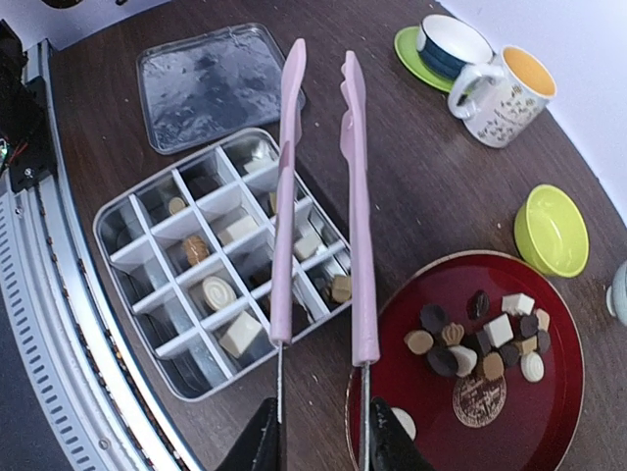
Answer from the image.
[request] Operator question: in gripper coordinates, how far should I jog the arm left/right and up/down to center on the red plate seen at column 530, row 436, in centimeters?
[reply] 24.2 cm to the right, 23.9 cm down
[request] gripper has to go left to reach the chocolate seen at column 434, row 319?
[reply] No
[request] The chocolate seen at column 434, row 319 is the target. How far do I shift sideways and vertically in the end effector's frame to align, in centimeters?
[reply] 10.7 cm to the right, 10.5 cm down
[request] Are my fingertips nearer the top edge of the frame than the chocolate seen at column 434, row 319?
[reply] No
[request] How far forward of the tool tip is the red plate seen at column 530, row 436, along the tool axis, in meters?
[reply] 0.100 m
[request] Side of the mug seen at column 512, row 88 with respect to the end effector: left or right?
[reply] Right
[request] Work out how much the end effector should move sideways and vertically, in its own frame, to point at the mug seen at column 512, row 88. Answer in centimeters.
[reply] 21.9 cm to the right, 11.3 cm up
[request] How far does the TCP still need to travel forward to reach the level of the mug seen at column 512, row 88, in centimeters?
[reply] 28.8 cm
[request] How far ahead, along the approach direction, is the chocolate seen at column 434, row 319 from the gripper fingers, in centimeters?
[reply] 17.5 cm
